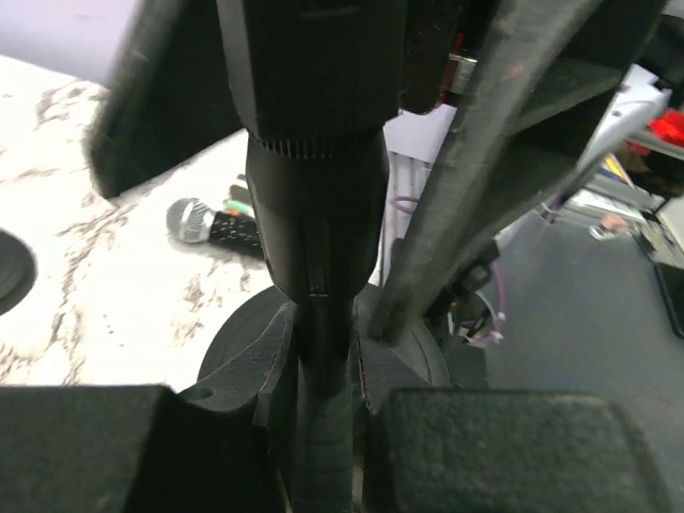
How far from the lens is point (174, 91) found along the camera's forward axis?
0.082 meters

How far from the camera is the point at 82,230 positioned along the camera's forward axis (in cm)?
45.0

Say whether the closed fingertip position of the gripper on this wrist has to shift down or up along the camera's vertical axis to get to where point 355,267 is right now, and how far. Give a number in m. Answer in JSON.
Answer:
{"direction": "up", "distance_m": 0.017}

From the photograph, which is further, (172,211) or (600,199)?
(600,199)

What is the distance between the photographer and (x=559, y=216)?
0.743 m

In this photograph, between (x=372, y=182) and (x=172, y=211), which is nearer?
(x=372, y=182)

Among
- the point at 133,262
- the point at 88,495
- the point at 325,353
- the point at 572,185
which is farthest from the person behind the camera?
the point at 572,185

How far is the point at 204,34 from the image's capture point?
0.266 feet

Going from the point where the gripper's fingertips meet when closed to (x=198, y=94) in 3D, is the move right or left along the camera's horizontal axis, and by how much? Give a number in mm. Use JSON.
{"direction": "left", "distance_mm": 24}

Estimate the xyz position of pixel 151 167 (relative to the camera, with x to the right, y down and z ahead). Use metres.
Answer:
(-0.040, -0.019, 0.085)

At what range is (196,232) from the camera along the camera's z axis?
0.455 m

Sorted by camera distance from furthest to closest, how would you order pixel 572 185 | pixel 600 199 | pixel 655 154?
pixel 655 154, pixel 600 199, pixel 572 185

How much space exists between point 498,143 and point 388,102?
0.063 feet

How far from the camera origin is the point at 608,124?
0.360 metres

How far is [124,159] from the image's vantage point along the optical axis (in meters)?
0.078

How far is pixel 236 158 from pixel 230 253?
0.593 feet

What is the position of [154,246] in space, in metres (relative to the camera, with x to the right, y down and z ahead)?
(-0.212, -0.017, 0.463)

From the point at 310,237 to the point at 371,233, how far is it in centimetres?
1.4

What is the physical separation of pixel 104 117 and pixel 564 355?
57.9 cm

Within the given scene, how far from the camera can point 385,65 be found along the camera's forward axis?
6.4 cm

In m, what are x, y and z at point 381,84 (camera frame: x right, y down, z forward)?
(0.006, -0.028, 0.066)

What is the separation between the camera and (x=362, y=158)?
76 millimetres

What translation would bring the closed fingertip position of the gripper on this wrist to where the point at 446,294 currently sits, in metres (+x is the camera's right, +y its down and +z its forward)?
(0.115, 0.016, 0.301)

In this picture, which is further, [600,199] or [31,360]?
[600,199]

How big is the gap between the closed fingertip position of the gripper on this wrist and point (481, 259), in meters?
0.284

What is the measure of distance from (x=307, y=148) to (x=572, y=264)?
695mm
